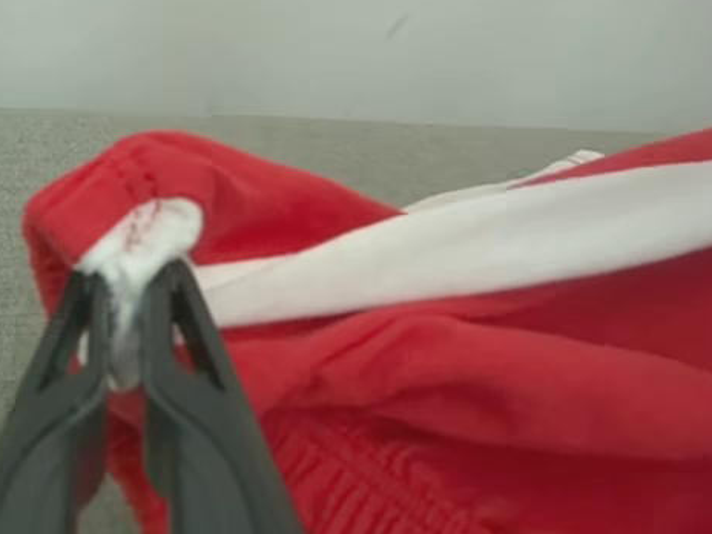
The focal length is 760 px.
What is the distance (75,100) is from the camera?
0.422 meters

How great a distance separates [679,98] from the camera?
0.670m

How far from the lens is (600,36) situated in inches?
23.23

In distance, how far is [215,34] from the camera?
44.1cm

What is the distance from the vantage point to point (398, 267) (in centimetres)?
13.8

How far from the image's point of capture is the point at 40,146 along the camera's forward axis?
0.252 meters

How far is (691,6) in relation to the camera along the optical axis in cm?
61.0
